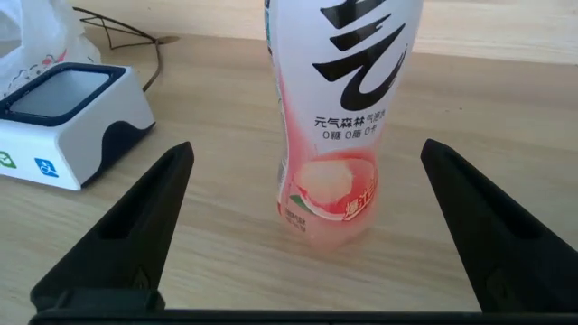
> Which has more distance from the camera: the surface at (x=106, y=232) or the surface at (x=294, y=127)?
surface at (x=294, y=127)
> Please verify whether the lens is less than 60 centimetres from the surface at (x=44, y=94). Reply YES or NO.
YES.
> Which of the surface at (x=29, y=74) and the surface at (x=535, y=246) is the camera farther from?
surface at (x=29, y=74)
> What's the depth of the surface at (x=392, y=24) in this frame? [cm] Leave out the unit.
10.5
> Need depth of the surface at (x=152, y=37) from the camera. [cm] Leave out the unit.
57.6
